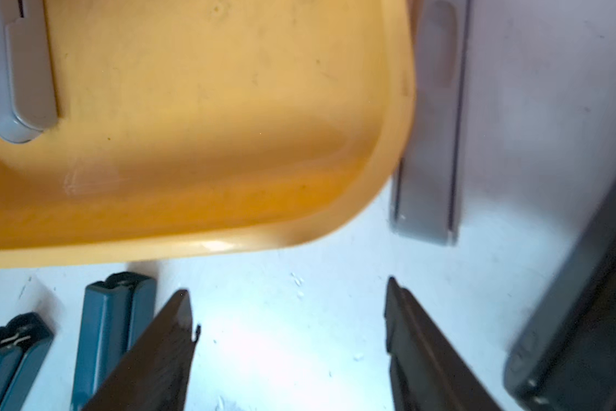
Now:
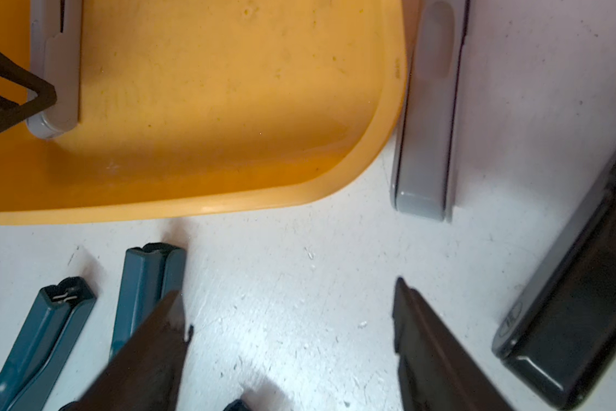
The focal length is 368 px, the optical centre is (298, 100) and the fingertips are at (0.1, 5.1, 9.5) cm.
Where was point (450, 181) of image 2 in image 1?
[456, 201]
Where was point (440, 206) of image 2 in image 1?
[445, 228]
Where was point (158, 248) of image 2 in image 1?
[123, 279]
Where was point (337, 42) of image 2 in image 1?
[321, 44]
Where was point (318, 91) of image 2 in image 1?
[301, 99]
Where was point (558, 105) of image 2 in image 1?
[564, 113]
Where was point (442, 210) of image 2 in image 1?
[446, 232]
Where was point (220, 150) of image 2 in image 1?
[192, 166]
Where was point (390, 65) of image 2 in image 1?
[396, 80]
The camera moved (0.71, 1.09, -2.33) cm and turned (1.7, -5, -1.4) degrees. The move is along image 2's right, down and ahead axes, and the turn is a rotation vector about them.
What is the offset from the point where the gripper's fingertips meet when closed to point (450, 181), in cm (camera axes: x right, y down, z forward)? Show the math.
Match in image 1: (456, 201)
Lens distortion: small
With the camera's turn undone = (456, 201) rotated by (-1.7, 5, 1.4) degrees = (494, 222)
Parallax in x = 494 - 450 = 44 px
Pixels from centre = 494 - 298 = 196 px
Depth = (focal length · move right - pixels from centre · move ahead) / parallax = (368 · 0.71 - 196 · (-2.33)) / 44 = (261.28 - (-456.68)) / 44 = 717.96 / 44 = 16.3 cm
Right of the camera ≈ 6.7 cm
Down from the camera ≈ 3.3 cm
From the fingertips = (right, down, depth) - fingertips = (6.7, 3.3, 16.3) - (0.1, 5.1, 9.5) = (6.6, -1.8, 6.8) cm
Is that point where the fingertips would close? no
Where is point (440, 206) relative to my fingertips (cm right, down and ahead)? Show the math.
Match in image 1: (445, 228)
Lens distortion: small
With the camera's turn undone = (445, 228) rotated by (-1.7, 5, 1.4) degrees = (482, 250)
Parallax in y = 250 - 206 = 44 px
Pixels from centre = 250 - 100 = 150 px
Depth = (focal length · move down - pixels from centre · move ahead) / parallax = (368 · 1.09 - 150 · (-2.33)) / 44 = (401.12 - (-349.5)) / 44 = 750.62 / 44 = 17.1 cm
Right of the camera ≈ 6.6 cm
Down from the camera ≈ 4.6 cm
From the fingertips = (right, down, depth) - fingertips = (6.6, 4.6, 17.1) - (0.1, 5.1, 9.5) = (6.5, -0.5, 7.6) cm
Is that point where the fingertips would close? no
